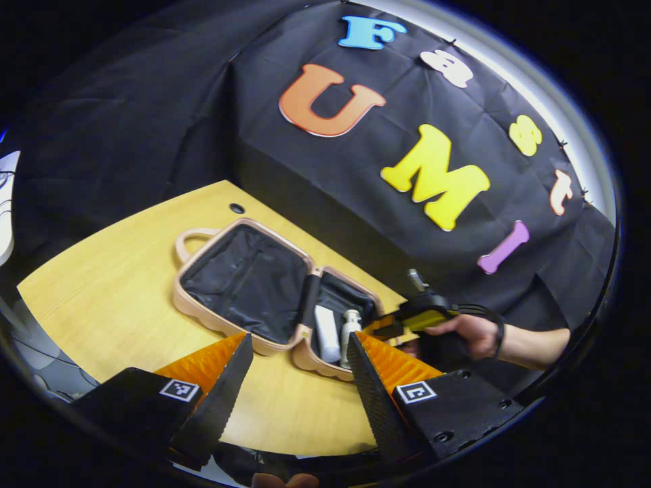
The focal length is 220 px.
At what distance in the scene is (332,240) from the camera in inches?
29.32

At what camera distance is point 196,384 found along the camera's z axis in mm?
59

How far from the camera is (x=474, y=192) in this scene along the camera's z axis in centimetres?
60.4

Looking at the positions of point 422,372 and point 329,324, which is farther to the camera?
point 329,324

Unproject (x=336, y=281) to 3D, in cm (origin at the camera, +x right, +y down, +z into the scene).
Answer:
(2.7, 10.5, 52.2)

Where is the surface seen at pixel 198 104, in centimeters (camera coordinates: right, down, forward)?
(-40.6, -53.4, 47.3)

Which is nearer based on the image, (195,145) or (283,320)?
(283,320)

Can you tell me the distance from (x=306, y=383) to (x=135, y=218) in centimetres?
48.4

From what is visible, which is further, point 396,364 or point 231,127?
point 231,127

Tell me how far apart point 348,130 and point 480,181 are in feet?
1.622

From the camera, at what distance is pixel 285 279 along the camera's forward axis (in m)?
0.406

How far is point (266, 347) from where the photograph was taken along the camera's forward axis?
0.878 ft

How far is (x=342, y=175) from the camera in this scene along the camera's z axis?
630mm

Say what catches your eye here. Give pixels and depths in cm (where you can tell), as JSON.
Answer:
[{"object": "suitcase", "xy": [274, 298], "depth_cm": 35.2}, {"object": "counter", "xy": [98, 298]}]

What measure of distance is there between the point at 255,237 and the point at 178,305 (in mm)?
235

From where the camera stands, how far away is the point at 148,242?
296 millimetres

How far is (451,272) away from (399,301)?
25.5 centimetres

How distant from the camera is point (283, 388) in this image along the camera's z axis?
26.8cm
